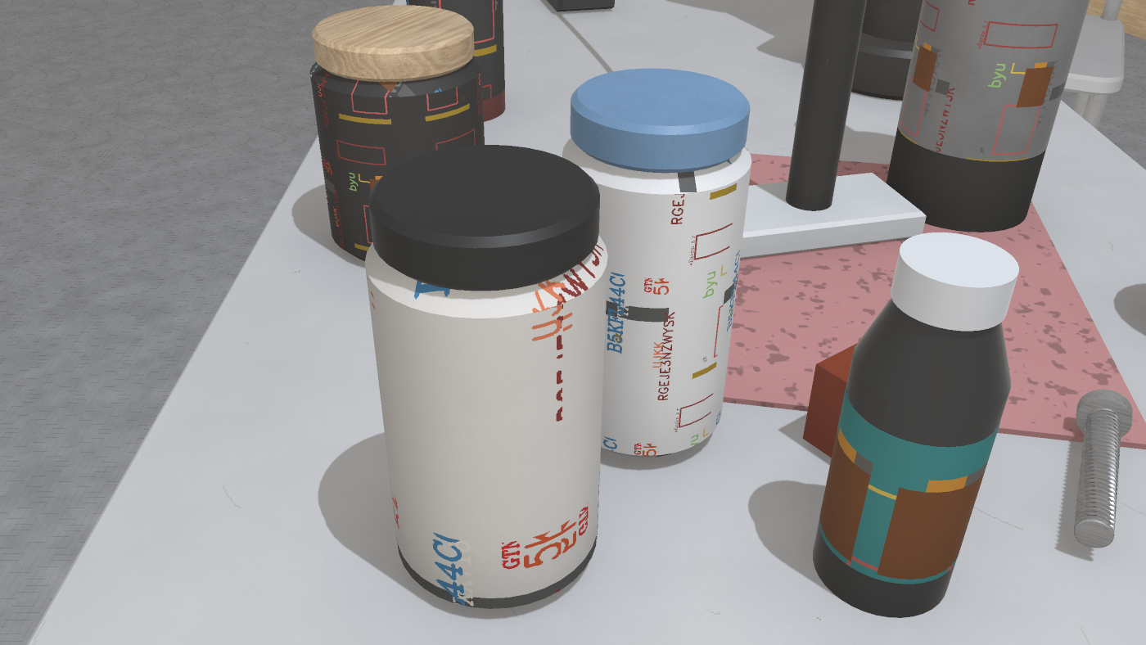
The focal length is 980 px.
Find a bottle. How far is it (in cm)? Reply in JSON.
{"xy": [917, 427], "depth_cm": 26.4}
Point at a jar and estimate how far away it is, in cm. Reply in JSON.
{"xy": [490, 367], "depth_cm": 24.7}
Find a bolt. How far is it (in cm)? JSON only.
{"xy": [1099, 464], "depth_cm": 33.8}
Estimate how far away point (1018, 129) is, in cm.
48.6
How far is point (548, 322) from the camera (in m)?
0.246
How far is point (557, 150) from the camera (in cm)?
60.8
